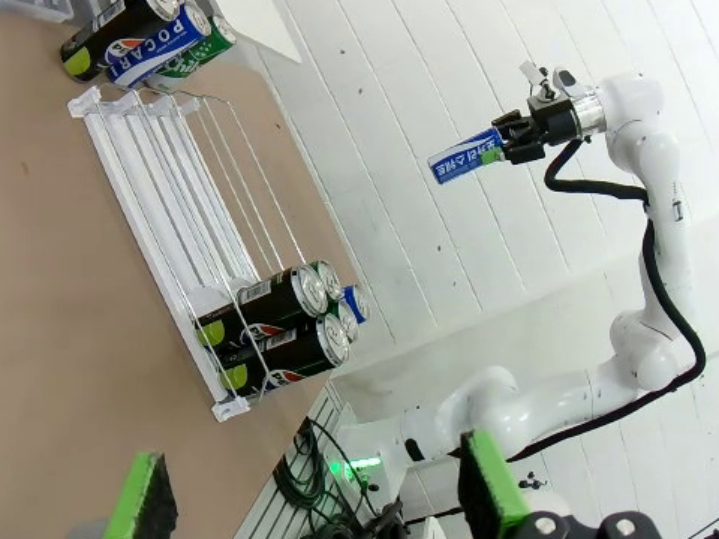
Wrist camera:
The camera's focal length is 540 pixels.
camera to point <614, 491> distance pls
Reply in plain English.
The depth at point <614, 491> is 243 cm.

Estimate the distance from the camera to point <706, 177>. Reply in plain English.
In this image, the depth of point <706, 177> is roughly 187 cm.

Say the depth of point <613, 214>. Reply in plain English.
The z-distance from the camera to point <613, 214> is 196 cm.

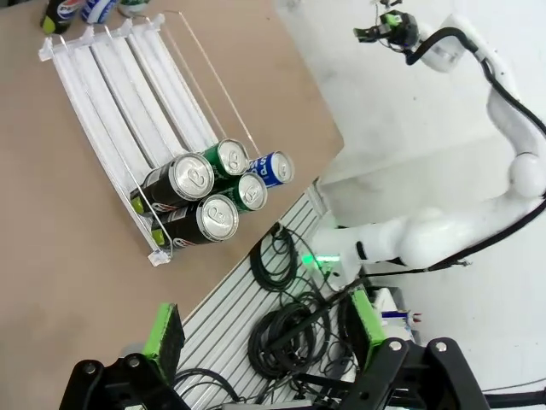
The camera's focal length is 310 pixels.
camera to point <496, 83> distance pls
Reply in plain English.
The depth at point <496, 83> is 54 cm.

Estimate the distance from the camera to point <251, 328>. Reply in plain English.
In this image, the depth of point <251, 328> is roughly 73 cm.

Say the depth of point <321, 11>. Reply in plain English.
The z-distance from the camera to point <321, 11> is 152 cm.

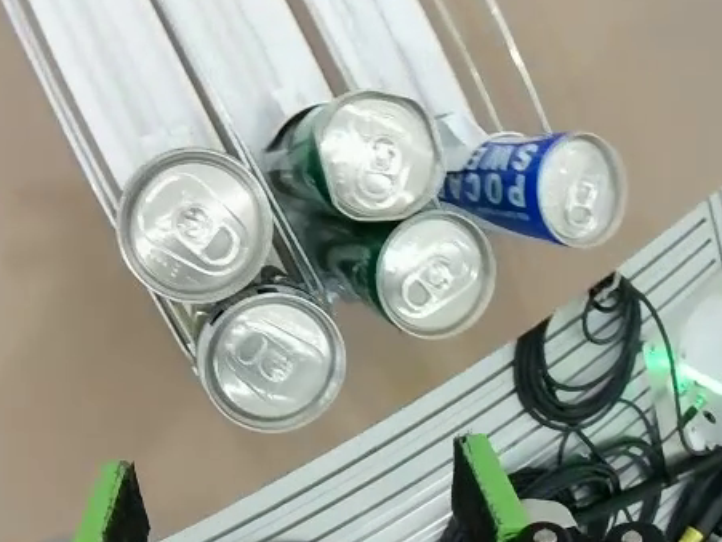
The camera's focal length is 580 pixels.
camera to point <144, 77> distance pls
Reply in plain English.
The depth at point <144, 77> is 30 cm.

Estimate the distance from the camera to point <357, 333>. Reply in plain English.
In this image, the depth of point <357, 333> is roughly 38 cm.

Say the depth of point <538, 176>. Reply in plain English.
The z-distance from the camera to point <538, 176> is 24 cm.

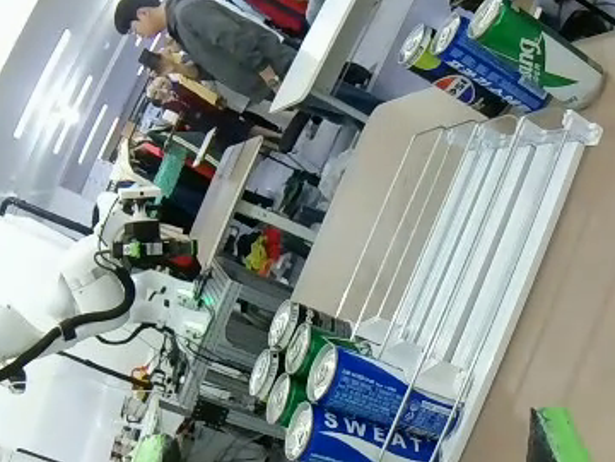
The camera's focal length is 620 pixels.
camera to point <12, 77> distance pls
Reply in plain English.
The depth at point <12, 77> is 374 cm.

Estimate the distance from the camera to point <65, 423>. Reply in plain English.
In this image, the depth of point <65, 423> is roughly 292 cm.

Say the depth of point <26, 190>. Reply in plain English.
The z-distance from the camera to point <26, 190> is 508 cm.

